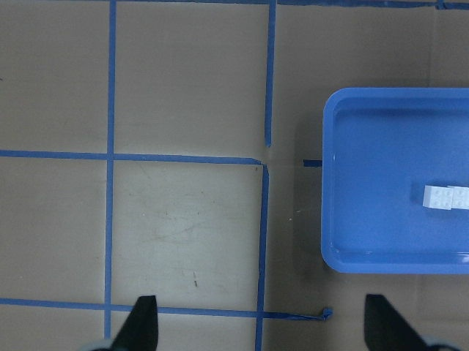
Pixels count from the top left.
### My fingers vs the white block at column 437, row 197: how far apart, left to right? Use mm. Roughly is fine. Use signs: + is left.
-277

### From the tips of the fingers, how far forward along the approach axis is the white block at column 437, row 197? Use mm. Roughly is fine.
337

